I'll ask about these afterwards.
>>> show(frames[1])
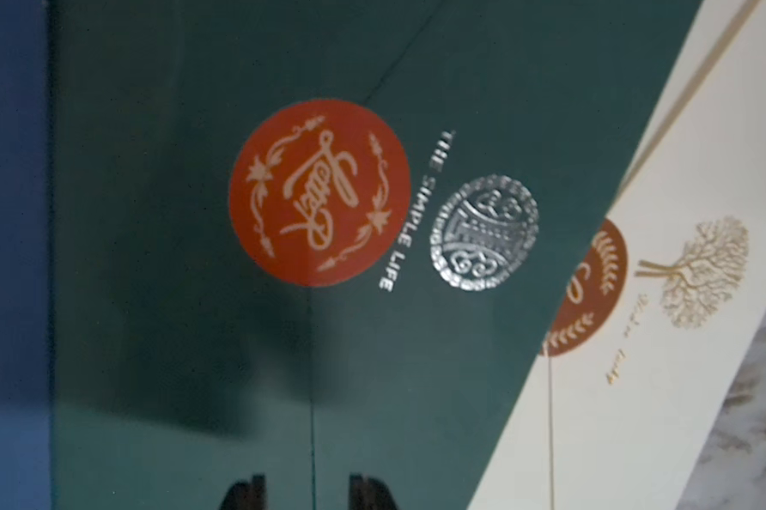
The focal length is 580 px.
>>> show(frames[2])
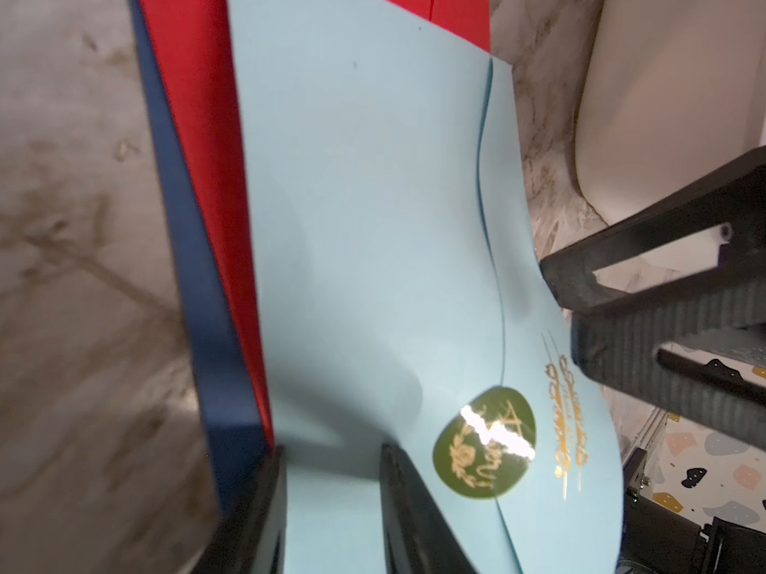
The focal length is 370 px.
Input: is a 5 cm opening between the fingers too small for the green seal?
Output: no
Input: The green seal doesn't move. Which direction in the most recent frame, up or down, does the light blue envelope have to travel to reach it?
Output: down
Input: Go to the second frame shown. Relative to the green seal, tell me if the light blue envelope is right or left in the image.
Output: left
